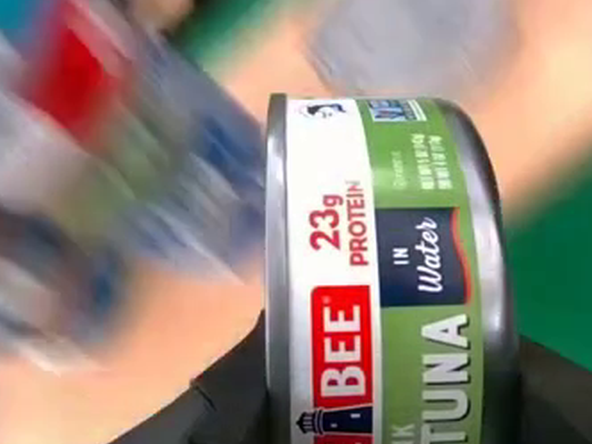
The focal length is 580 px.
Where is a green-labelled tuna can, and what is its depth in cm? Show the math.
Position in the image: (393, 325)
Edges: (265, 326), (511, 315)
Apparent span = √((511 - 265)² + (326 - 315)²) = 246 px
Actual span ≈ 3.3 cm
Depth = focal length · actual span / apparent span = 580 · 3.3 / 246 = 7.8 cm
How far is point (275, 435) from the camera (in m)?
0.075
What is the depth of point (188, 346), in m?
0.249
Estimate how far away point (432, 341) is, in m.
0.076
